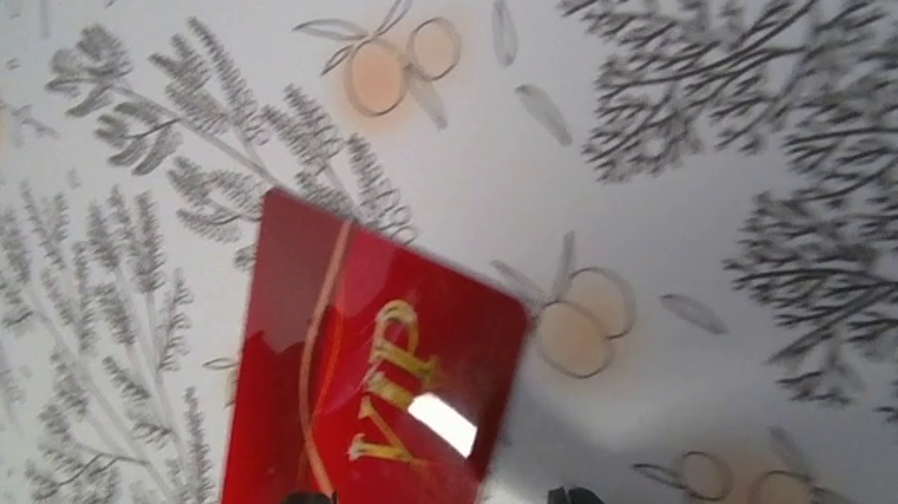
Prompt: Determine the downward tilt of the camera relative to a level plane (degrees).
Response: 54°

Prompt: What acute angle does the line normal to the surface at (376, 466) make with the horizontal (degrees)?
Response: 90°

